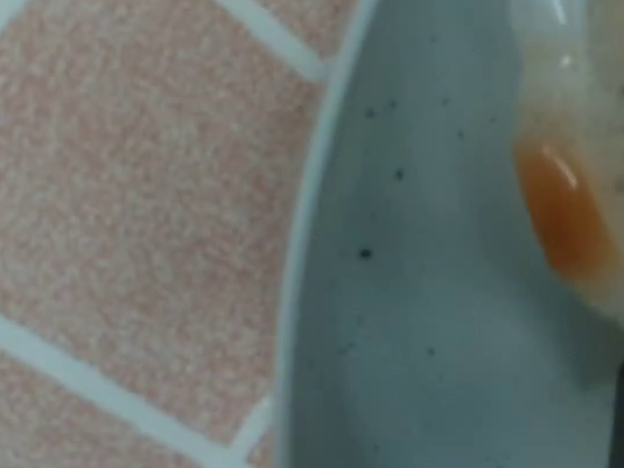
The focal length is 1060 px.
**Question:** Give the depth of the spot at pixel (590, 96) relative to the camera. (Unit: millimeters)
**Answer:** Somewhere near 110 millimetres.

**Question:** Estimate how far the spot at pixel (590, 96) lies from the spot at pixel (430, 224) in the physical scene. (Unit: millimeters)
**Answer:** It's about 22 millimetres.

**Question:** I'd like the distance from the camera to the spot at pixel (434, 428). (Unit: millimeters)
**Answer:** Somewhere near 125 millimetres.

